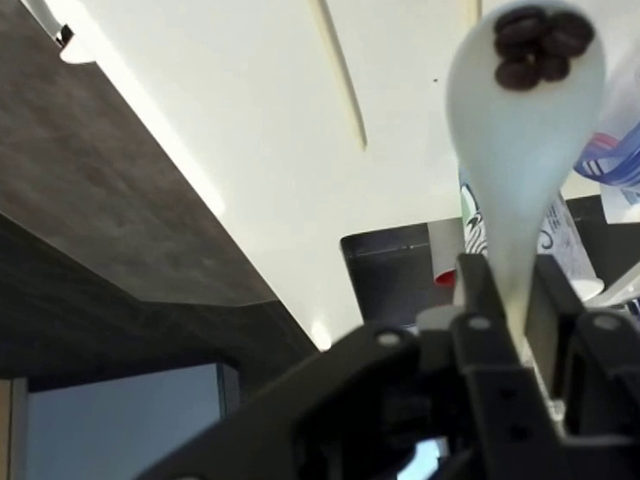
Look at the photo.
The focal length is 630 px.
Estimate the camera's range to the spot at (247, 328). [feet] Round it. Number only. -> 16
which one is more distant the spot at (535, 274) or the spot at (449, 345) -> spot at (535, 274)
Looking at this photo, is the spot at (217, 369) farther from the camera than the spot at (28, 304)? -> yes
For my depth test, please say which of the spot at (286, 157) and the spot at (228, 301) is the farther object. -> spot at (228, 301)
